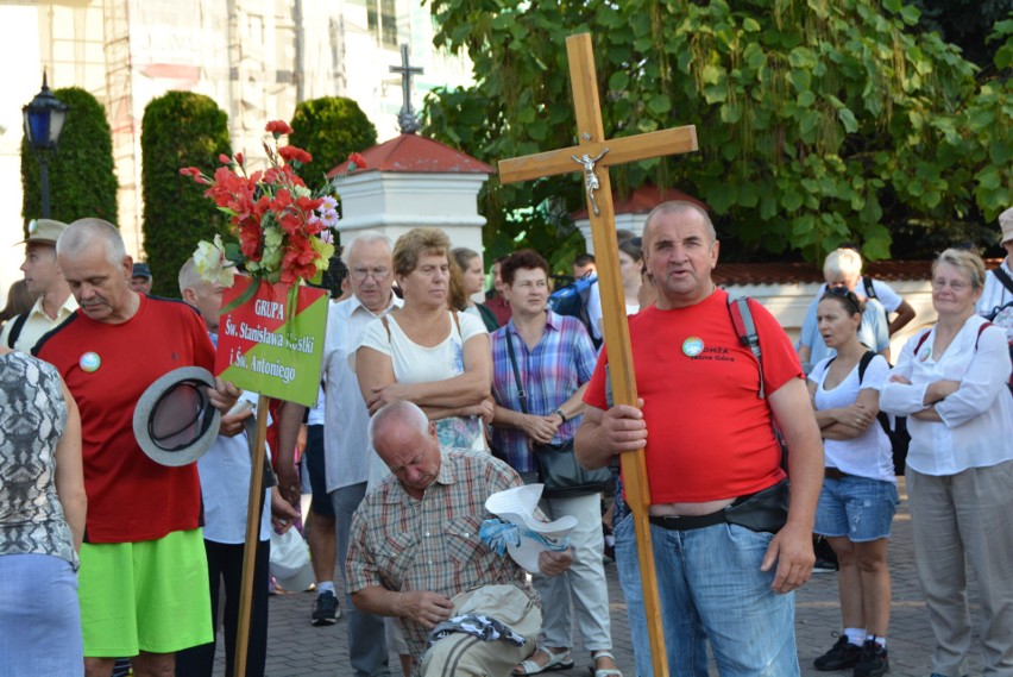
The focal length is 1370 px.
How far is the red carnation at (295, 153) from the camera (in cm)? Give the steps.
Endpoints: (277, 151), (312, 157)
Physical size ~ 13.3 cm
Size in the image = sqrt((312 - 277)**2 + (157 - 151)**2) = 36 px
Depth = focal length * physical size / size in the image = 1370 * 13.3 / 36 = 506.1 cm
